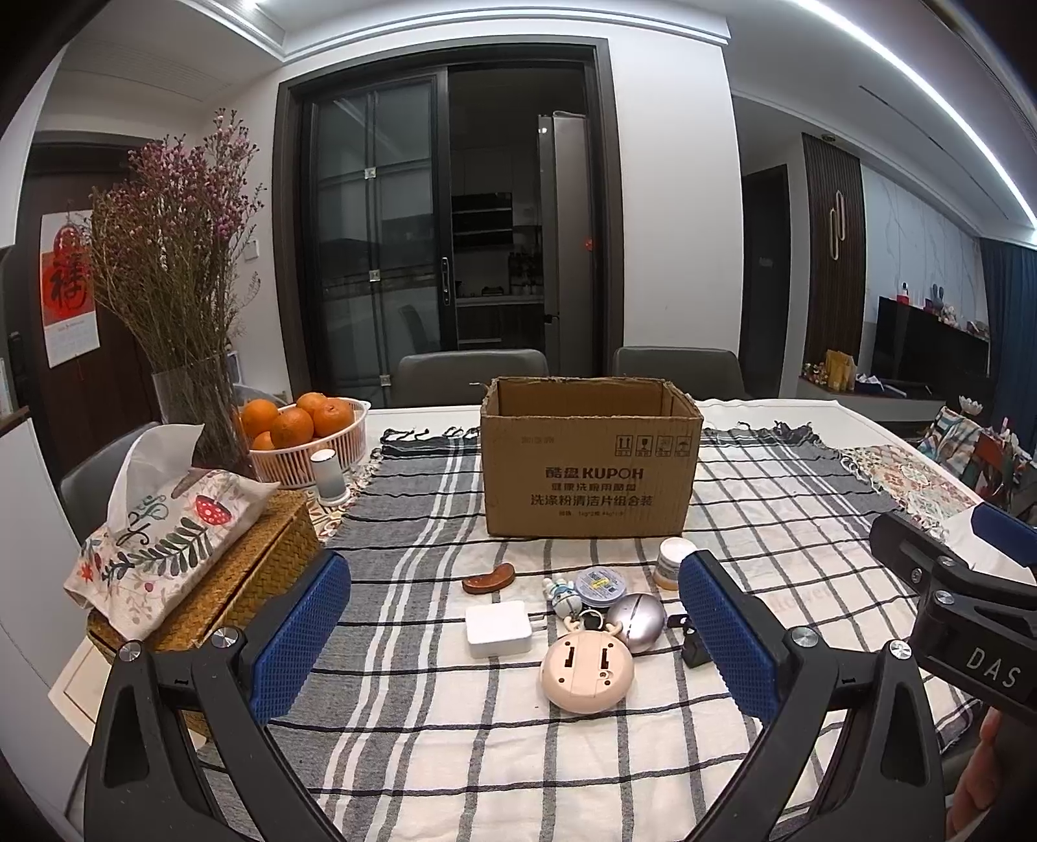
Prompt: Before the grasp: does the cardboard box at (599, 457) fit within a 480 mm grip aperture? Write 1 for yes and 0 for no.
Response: 1

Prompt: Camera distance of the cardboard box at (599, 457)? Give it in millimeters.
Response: 392 mm.

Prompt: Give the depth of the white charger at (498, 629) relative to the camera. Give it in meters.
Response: 0.305 m.

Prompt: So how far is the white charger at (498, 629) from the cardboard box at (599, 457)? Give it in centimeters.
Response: 19.2 cm.

